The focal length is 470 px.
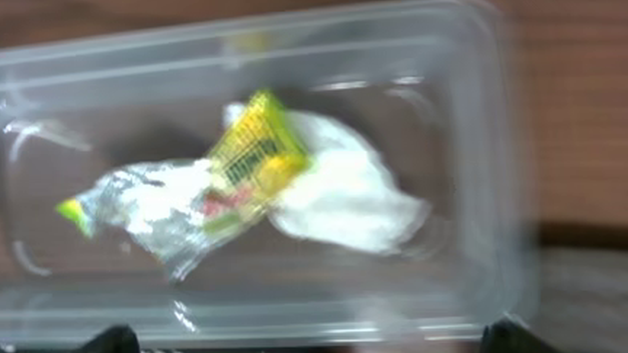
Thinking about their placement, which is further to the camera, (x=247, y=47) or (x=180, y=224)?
(x=180, y=224)

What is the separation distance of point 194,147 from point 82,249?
0.105m

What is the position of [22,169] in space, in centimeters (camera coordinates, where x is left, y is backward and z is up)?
(20.2, -32.4, 0.5)

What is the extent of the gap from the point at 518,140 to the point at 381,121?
81mm

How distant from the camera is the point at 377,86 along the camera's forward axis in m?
0.289

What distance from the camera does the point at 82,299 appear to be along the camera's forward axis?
1.032ft

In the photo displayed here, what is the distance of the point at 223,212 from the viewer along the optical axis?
270 mm

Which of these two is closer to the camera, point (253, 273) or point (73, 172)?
point (253, 273)

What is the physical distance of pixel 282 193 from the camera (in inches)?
10.55

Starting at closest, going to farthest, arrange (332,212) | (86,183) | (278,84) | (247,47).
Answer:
(247,47)
(332,212)
(278,84)
(86,183)

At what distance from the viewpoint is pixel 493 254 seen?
10.71 inches

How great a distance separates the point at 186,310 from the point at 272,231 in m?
0.077

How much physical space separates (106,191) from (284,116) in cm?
11.1

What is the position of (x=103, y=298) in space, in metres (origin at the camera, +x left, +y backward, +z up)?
(0.141, -0.313, -0.082)

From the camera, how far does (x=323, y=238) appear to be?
0.917ft

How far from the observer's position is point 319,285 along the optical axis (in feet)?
0.955

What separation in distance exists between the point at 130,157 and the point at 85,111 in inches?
1.82

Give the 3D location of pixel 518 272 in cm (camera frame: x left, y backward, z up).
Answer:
(-11.7, -27.0, -5.5)

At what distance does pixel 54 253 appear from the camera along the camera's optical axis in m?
0.319

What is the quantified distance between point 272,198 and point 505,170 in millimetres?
137

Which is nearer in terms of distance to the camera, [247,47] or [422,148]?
[247,47]

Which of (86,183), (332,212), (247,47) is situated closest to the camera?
(247,47)

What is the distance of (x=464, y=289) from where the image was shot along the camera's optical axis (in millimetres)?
275
